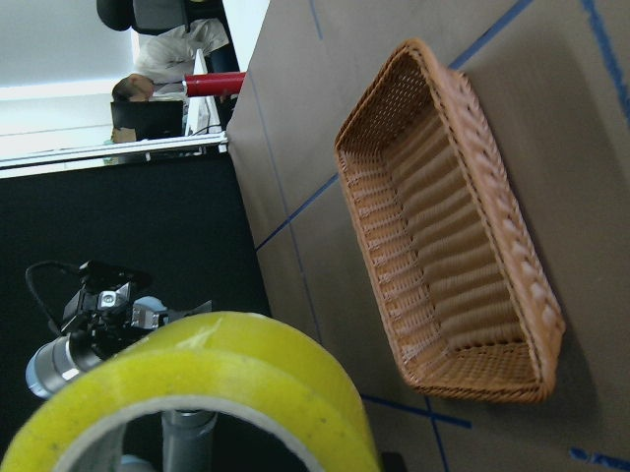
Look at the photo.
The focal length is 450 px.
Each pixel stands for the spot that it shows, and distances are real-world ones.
Query: What distance is there between the spot at [536, 77] and the spot at [352, 30]?
Result: About 13.1 in apart.
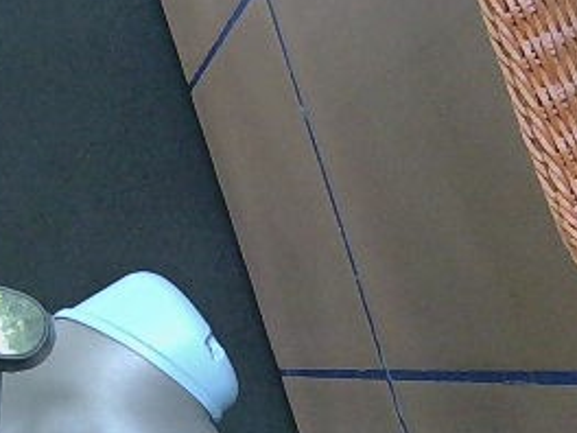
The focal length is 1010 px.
Query: What distance is there between the spot at [217, 377] and the spot at [162, 20]?
Result: About 37.9 in apart.
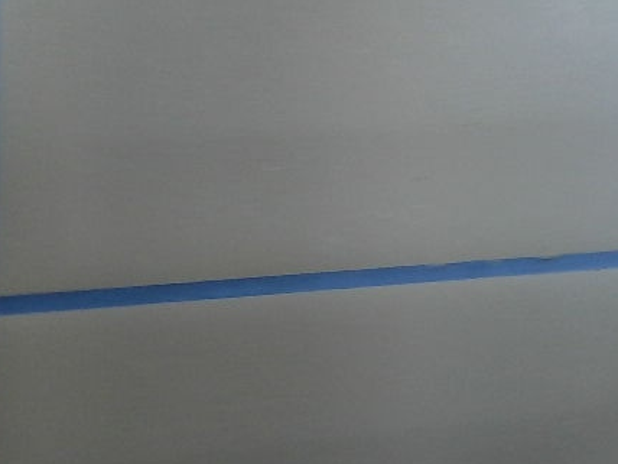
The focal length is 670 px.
Query: What distance is there between the spot at [379, 457] and the spot at [471, 190]?
Result: About 6.0 in apart.
